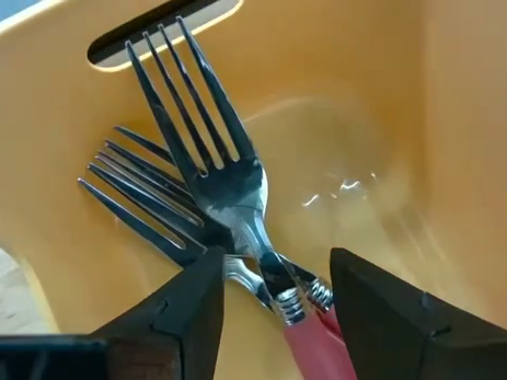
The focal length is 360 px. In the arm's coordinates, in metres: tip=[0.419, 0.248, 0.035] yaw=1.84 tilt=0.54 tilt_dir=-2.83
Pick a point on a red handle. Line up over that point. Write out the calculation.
Red handle: pixel (317, 345)
Where the gripper would land: (277, 262)
Error right in the image ≈ 0.013 m
Error up in the image ≈ -0.027 m
Image right, in the arm's axes = (cos(yaw), sin(yaw)) = (cos(1.84), sin(1.84)) = (-0.266, 0.964)
Image up, in the arm's axes = (-sin(yaw), cos(yaw)) = (-0.964, -0.266)
Move = error right × image right + error up × image up = 0.013 × (-0.266, 0.964) + (-0.027) × (-0.964, -0.266) = (0.023, 0.020) m
Target = tip + move = (0.419, 0.248) + (0.023, 0.020) = (0.442, 0.268) m
Length of the move = √(0.023² + 0.020²) = 0.030 m
Already lined up (within 0.02 m)? 0.030 ≥ 0.02, so no
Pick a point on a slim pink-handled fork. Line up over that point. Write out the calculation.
Slim pink-handled fork: pixel (227, 187)
Where the gripper would land: (277, 262)
Error right in the image ≈ -0.015 m
Error up in the image ≈ 0.024 m
Image right, in the arm's axes = (cos(yaw), sin(yaw)) = (cos(1.84), sin(1.84)) = (-0.266, 0.964)
Image up, in the arm's axes = (-sin(yaw), cos(yaw)) = (-0.964, -0.266)
Move = error right × image right + error up × image up = -0.015 × (-0.266, 0.964) + 0.024 × (-0.964, -0.266) = (-0.019, -0.021) m
Target = tip + move = (0.419, 0.248) + (-0.019, -0.021) = (0.400, 0.227) m
Length of the move = √((-0.019)² + (-0.021)²) = 0.028 m
Already lined up (within 0.02 m)? 0.028 ≥ 0.02, so no
